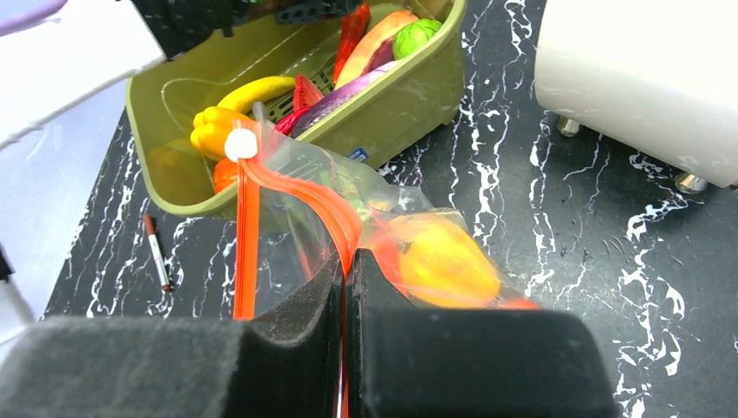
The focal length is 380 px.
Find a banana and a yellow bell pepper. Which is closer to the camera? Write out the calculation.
Banana: pixel (265, 89), depth ~ 54.9 cm
Yellow bell pepper: pixel (213, 119), depth ~ 47.9 cm
Compare the depths: 47.9 < 54.9
Closer: yellow bell pepper
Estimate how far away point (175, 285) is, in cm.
55.8
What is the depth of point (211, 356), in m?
0.032
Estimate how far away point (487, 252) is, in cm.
41.8
